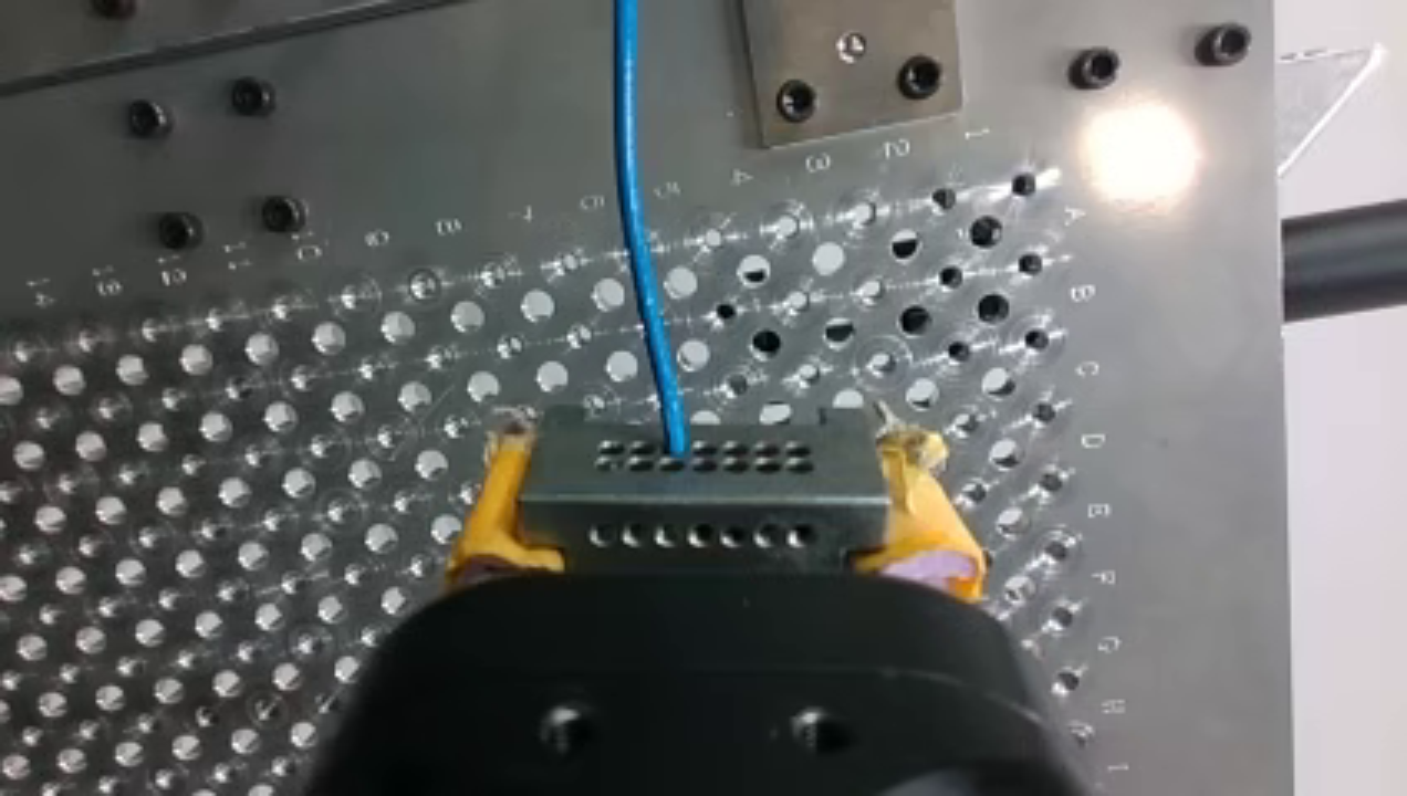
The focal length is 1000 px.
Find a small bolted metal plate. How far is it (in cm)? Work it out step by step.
Pixel: (854, 67)
Edge pixels: (750, 75), (958, 56)
Size in pixels = sqrt((958 - 750)^2 + (75 - 56)^2) = 209 px
True size ≈ 5.2 cm
Distance = focal length * true size / size in pixels = 1000 * 5.2 / 209 = 24.9 cm
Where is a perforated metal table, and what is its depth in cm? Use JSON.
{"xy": [250, 499], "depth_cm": 29.5}
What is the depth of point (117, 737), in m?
0.317
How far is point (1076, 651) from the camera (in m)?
0.300
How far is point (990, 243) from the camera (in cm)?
27.0
